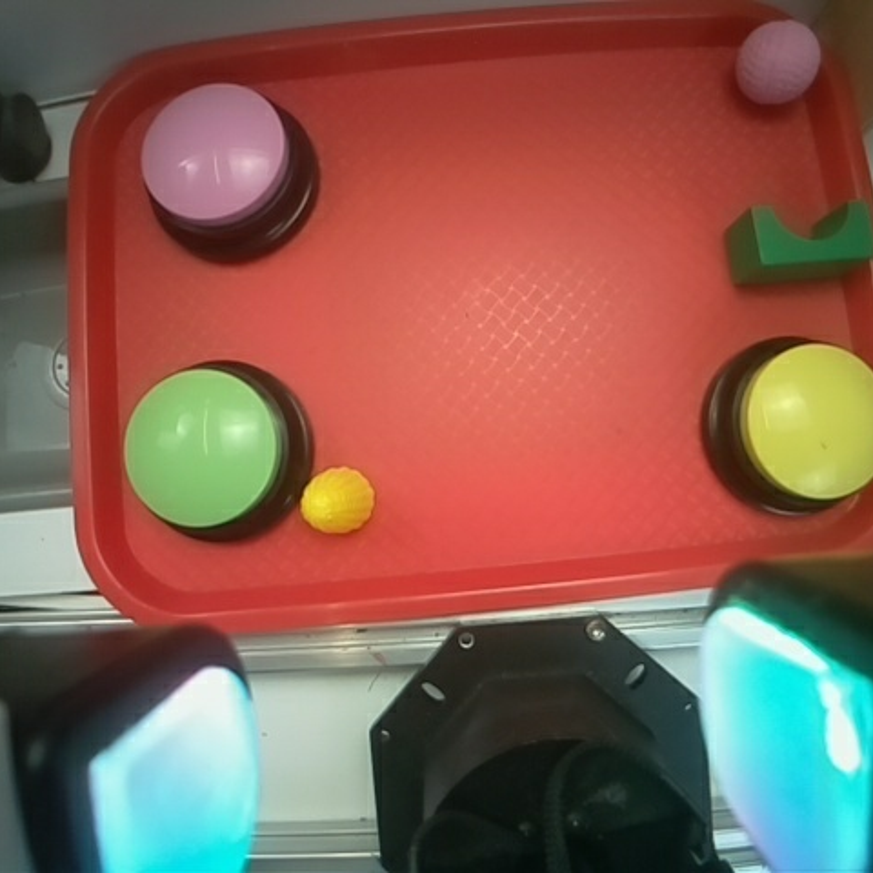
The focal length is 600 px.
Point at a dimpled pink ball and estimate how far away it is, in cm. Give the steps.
Position in the image: (777, 60)
Edge pixels: (735, 62), (821, 62)
Span in pixels = 821 - 735 = 86 px
Physical span ≈ 4.2 cm
Depth = focal length * physical span / span in pixels = 600 * 4.2 / 86 = 29.3 cm
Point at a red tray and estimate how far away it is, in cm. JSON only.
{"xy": [477, 364], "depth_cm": 30.6}
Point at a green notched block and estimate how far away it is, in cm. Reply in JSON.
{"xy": [797, 244], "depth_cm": 28.5}
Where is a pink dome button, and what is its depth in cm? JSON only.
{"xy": [215, 155], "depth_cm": 28.5}
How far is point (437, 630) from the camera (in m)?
0.30
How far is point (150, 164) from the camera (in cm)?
28.7
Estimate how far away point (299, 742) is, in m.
0.29
